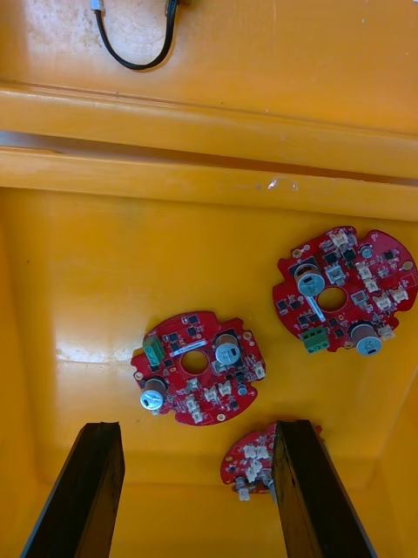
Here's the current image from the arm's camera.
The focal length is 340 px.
The physical width of the circuit boards comes out to nine centimetres.
